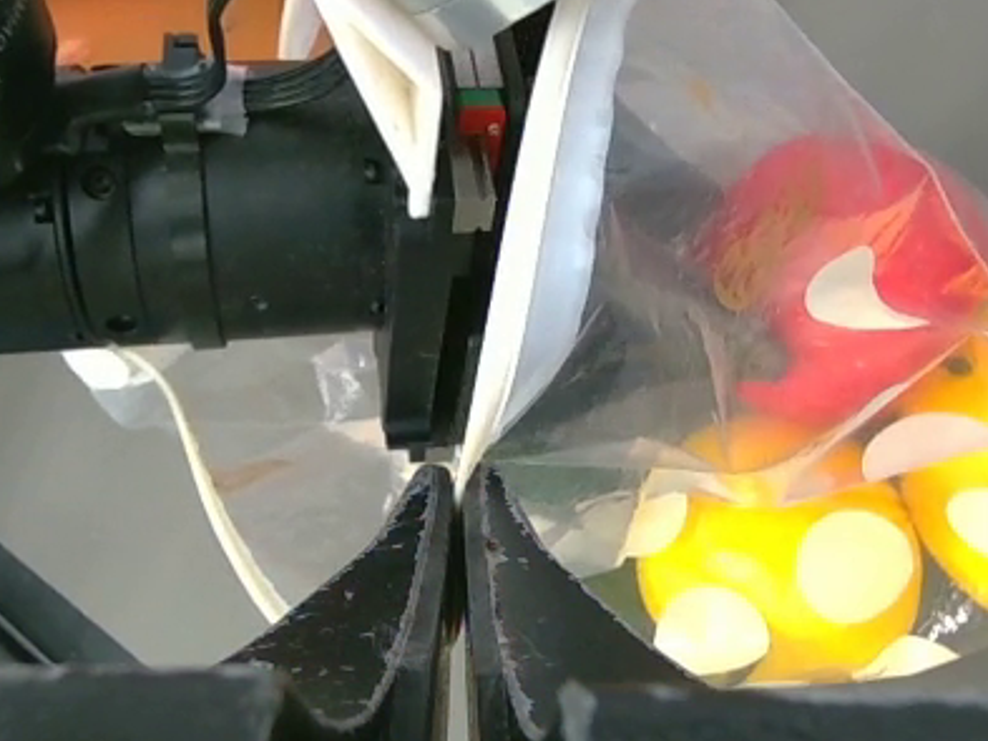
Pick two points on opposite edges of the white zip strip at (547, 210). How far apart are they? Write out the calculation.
Actual size ≈ 1.3 cm
Edge pixels: (508, 203), (597, 221)
Apparent size = √((597 − 508)² + (221 − 203)²) = 91 px
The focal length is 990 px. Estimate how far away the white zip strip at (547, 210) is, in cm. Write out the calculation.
Distance = focal length × actual size ÷ apparent size = 990 × 1.3 ÷ 91 = 14.1 cm
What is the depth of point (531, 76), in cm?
15.6
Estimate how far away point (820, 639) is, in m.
0.261
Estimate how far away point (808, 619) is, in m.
0.258
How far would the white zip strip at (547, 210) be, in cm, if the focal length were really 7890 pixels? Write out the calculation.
Distance = focal length × actual size ÷ apparent size = 7890 × 1.3 ÷ 91 = 112.7 cm
